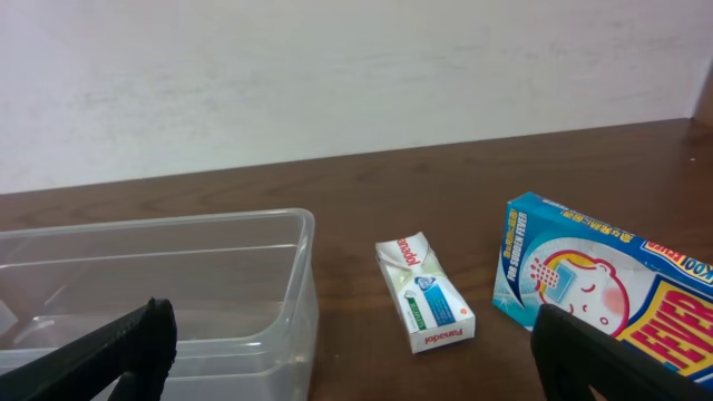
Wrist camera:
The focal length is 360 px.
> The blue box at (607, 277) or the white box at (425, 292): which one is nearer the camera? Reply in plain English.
It looks like the blue box is nearer.
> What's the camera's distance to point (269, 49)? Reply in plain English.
It's roughly 52.0 centimetres from the lens.
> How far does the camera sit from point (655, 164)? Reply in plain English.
Its depth is about 48.4 centimetres.
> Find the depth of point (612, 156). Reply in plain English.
I'd say 51.6 centimetres.
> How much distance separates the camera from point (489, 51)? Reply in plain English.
Close to 53.6 centimetres.
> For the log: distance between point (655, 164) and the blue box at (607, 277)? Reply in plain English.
My estimate is 37.9 centimetres.
